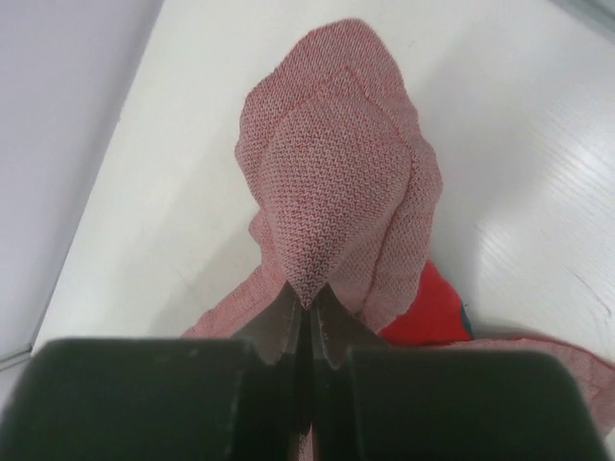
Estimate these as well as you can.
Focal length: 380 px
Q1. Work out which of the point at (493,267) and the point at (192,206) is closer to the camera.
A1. The point at (493,267)

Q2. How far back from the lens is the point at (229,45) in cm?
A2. Approximately 47.3 centimeters

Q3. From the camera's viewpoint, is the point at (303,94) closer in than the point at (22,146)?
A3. Yes

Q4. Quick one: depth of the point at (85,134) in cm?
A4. Approximately 57.6 centimeters

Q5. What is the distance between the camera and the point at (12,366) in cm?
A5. Approximately 90.3 centimeters

